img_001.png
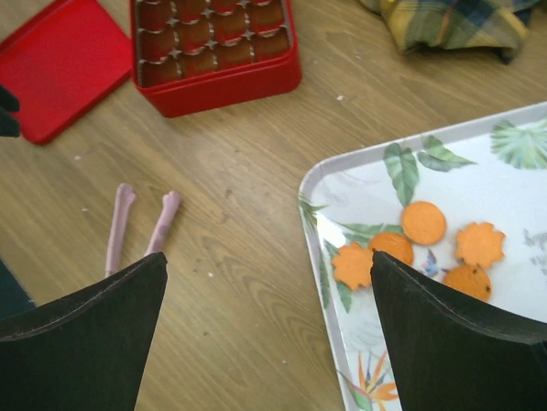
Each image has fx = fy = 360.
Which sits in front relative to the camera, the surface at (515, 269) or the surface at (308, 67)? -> surface at (515, 269)
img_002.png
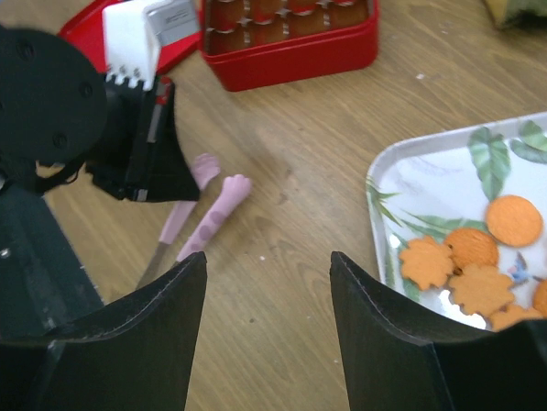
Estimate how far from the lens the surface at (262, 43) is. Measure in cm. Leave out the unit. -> 39
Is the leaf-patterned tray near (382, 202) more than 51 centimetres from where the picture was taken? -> nope
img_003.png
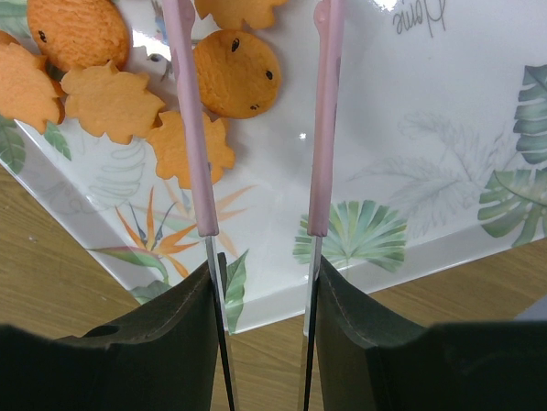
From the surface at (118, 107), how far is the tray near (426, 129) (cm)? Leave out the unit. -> 15
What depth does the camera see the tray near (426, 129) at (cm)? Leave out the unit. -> 18
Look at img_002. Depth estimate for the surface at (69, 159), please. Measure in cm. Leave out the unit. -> 17
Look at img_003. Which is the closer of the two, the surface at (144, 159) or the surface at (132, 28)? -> surface at (132, 28)
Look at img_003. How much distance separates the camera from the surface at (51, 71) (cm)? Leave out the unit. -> 17
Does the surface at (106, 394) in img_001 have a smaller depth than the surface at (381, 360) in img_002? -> nope
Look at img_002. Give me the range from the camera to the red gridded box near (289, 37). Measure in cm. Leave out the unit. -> 38
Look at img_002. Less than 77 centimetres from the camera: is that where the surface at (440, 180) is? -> yep
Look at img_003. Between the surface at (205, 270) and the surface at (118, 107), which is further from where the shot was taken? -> surface at (118, 107)
